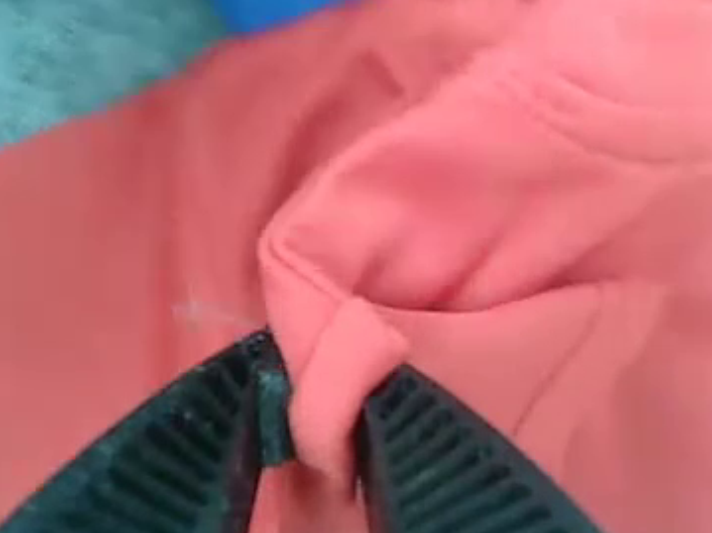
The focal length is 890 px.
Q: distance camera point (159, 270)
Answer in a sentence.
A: The distance between the lens and point (159, 270) is 7.1 in.
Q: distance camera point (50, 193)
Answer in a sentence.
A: The distance between the lens and point (50, 193) is 7.0 in.
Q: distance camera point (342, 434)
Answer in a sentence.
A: The distance between the lens and point (342, 434) is 4.9 in.
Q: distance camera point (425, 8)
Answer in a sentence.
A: The distance between the lens and point (425, 8) is 6.1 in.
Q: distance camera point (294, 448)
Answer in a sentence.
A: The distance between the lens and point (294, 448) is 5.0 in.
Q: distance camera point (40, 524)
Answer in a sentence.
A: The distance between the lens and point (40, 524) is 3.5 in.
